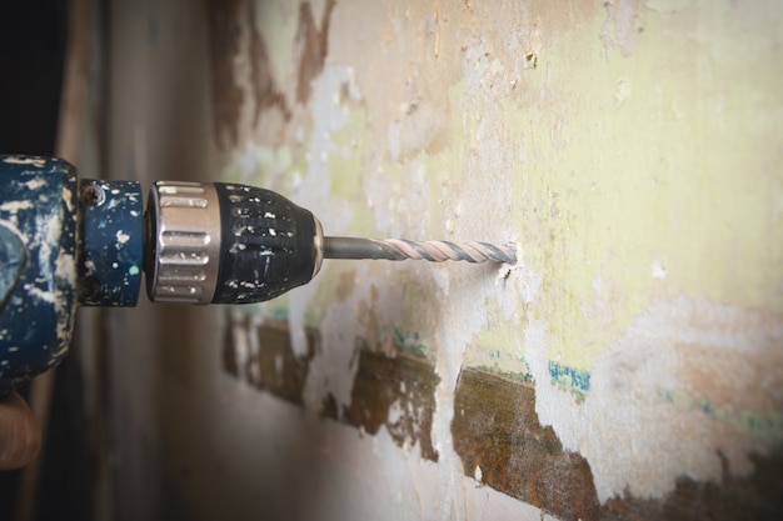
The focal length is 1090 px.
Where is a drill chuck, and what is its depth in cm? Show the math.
Location: (227, 244)
Edges: (145, 240), (322, 248)
Apparent size = sqrt((322 - 145)**2 + (248 - 240)**2) = 177 px
Physical size ~ 6.2 cm
Distance from the camera = focal length * physical size / apparent size = 1090 * 6.2 / 177 = 38.2 cm
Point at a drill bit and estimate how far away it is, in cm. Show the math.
Location: (417, 250)
Edges: (324, 248), (514, 253)
Apparent size = sqrt((514 - 324)**2 + (253 - 248)**2) = 190 px
Physical size ~ 7.0 cm
Distance from the camera = focal length * physical size / apparent size = 1090 * 7.0 / 190 = 40.2 cm
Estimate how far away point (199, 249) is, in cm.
37.5
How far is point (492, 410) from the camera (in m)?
0.422
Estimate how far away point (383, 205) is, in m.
0.499
